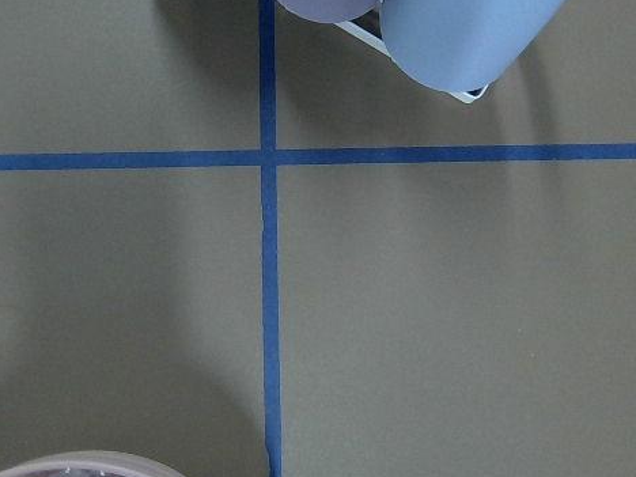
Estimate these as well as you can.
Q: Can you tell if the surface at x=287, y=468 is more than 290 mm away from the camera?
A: yes
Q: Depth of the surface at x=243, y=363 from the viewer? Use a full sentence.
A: The surface at x=243, y=363 has a depth from the camera of 394 mm.
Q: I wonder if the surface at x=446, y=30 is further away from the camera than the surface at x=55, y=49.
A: no
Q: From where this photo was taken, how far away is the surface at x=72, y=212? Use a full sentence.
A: The surface at x=72, y=212 appears at a camera distance of 385 mm.
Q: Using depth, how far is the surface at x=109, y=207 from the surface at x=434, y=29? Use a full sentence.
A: Taking depth into account, the surface at x=109, y=207 and the surface at x=434, y=29 are 221 mm apart.
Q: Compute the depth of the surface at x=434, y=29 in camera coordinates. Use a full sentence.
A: From the look of it, the surface at x=434, y=29 is 297 mm from the camera.
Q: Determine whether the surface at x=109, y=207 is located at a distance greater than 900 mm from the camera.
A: no
